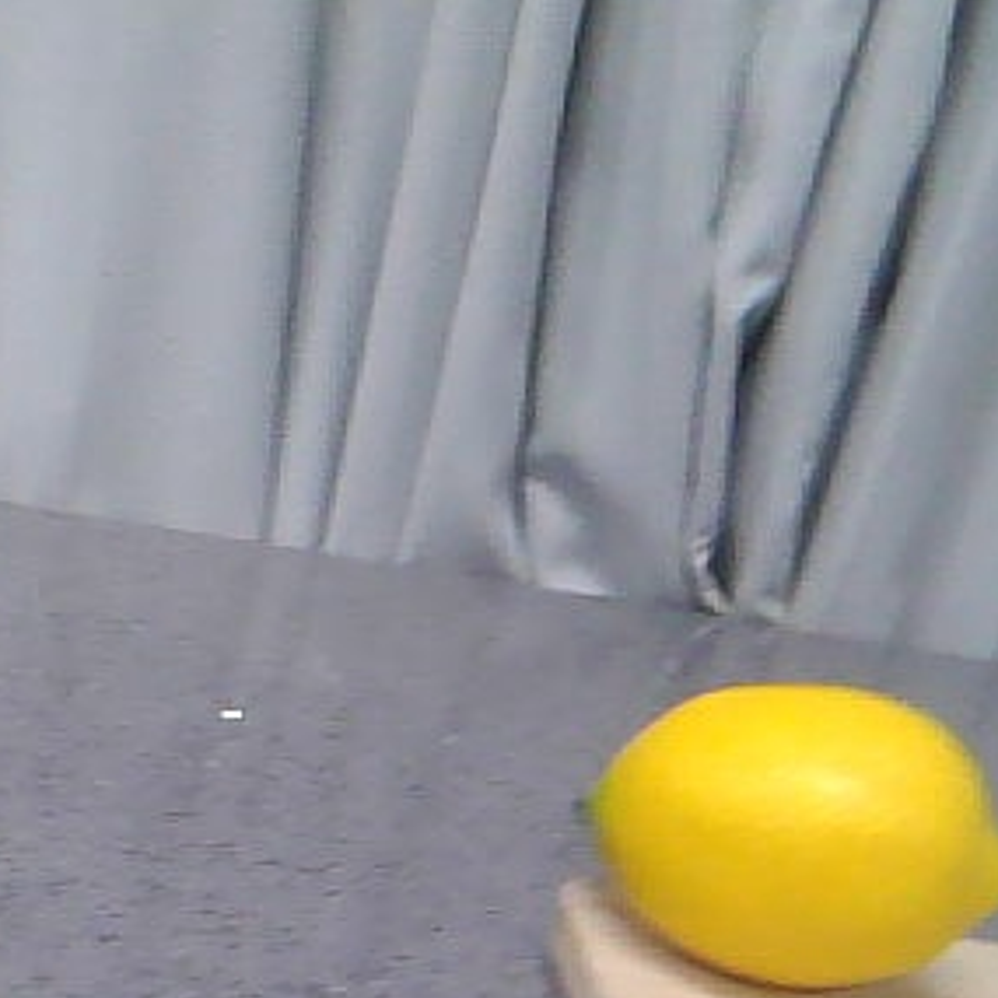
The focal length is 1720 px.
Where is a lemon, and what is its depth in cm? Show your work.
Pixel: (800, 831)
Edges: (801, 684), (801, 985)
Size in the image = 985 − 684 = 301 px
True size ≈ 6.5 cm
Distance from the camera = focal length × true size / size in the image = 1720 × 6.5 / 301 = 37.1 cm
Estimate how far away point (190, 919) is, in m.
0.407
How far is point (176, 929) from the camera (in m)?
0.402
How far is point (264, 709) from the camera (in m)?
0.548
